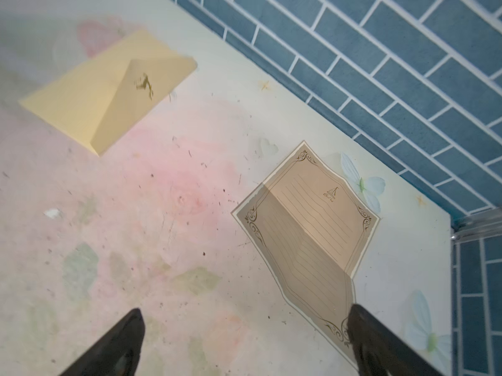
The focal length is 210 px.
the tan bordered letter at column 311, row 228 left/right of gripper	right
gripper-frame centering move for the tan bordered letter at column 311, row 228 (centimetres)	10.8 to the right, then 9.7 down
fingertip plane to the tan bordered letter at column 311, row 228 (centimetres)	20.5
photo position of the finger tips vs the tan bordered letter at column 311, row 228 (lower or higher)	lower
